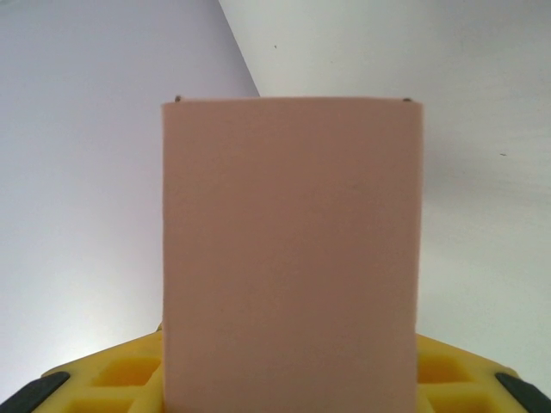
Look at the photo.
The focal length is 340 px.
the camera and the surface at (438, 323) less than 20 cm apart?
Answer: no
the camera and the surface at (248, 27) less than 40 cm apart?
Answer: no
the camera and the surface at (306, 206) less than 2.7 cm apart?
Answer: no
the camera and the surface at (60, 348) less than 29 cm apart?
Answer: no
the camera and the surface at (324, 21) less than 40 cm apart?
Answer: yes
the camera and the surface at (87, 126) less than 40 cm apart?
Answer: no
